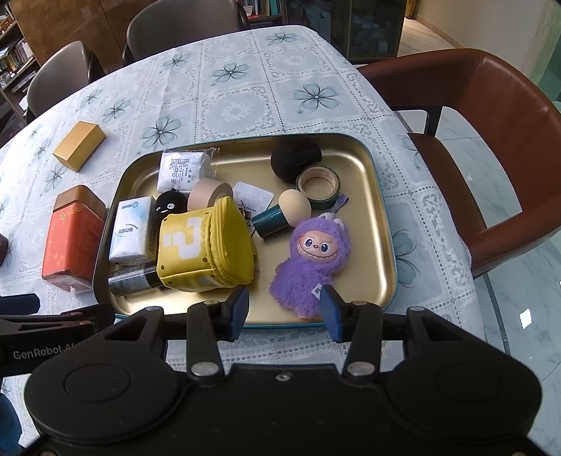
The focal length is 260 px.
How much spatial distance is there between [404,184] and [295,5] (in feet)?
5.569

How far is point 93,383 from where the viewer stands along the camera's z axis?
0.138 ft

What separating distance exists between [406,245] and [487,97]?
59.9 cm

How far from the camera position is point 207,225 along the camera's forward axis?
20.1cm

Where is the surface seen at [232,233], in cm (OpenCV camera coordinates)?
(-3.8, 0.4, 20.8)

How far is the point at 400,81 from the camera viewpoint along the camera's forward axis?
56.7cm

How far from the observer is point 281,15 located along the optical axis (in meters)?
1.272

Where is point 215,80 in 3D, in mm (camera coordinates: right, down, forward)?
(-122, -275, 430)

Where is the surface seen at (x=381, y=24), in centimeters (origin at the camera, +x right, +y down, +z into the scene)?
(73.1, -149.4, 141.1)

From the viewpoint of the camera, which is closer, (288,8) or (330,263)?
(330,263)

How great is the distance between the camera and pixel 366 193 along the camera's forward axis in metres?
0.285

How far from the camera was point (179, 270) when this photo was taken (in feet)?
0.664

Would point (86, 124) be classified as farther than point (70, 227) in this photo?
Yes

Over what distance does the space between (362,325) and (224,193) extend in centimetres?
21.6

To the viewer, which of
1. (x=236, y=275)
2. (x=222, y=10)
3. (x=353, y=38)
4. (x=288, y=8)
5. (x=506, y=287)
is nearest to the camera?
(x=236, y=275)

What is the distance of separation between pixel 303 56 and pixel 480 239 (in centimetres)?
46.3

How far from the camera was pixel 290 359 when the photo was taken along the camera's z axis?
0.221m

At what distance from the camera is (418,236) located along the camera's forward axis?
10.37 inches

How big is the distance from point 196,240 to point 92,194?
20.3 cm

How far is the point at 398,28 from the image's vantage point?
55.38 inches

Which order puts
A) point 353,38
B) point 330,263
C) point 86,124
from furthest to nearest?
point 353,38 > point 86,124 > point 330,263

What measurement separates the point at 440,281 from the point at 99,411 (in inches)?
11.41

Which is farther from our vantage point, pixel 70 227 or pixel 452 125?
pixel 452 125
